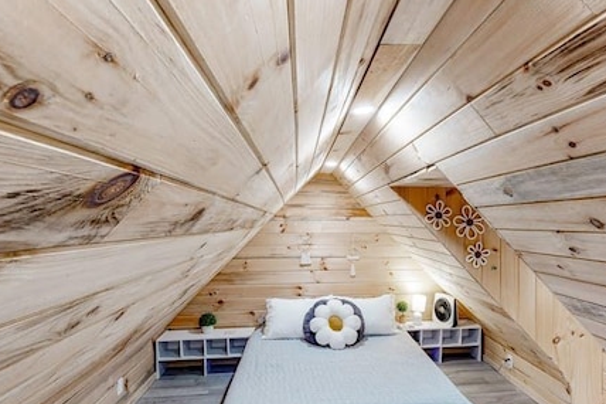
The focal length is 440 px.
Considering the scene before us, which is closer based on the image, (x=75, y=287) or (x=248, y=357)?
(x=75, y=287)

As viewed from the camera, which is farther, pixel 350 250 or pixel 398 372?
pixel 350 250

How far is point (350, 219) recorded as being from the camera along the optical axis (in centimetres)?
445

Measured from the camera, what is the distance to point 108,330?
4.83 ft

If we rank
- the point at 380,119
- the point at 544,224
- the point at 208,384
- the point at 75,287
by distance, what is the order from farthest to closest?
the point at 208,384 > the point at 380,119 > the point at 544,224 > the point at 75,287

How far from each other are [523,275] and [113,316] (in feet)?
8.89

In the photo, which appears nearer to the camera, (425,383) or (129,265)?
(129,265)

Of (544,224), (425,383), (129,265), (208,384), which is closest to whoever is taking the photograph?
(129,265)

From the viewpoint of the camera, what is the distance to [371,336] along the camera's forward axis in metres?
3.79

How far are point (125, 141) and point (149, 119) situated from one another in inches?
1.4

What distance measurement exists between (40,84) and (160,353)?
4.19m

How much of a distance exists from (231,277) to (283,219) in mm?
760

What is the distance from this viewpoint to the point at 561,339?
112 inches

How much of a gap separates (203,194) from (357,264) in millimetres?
3641

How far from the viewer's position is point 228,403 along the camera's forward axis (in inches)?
100

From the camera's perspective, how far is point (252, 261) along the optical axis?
440 cm

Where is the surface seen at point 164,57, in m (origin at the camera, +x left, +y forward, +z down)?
(0.13, 0.45, -0.14)

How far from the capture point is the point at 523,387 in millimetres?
3413

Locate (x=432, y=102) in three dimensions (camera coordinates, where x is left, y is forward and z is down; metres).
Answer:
(-0.39, 1.28, -0.29)

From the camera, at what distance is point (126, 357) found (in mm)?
3185

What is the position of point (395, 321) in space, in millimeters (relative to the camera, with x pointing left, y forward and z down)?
(-922, 4198, 1174)

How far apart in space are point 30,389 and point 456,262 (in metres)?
2.66

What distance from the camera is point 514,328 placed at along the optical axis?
3.13 m
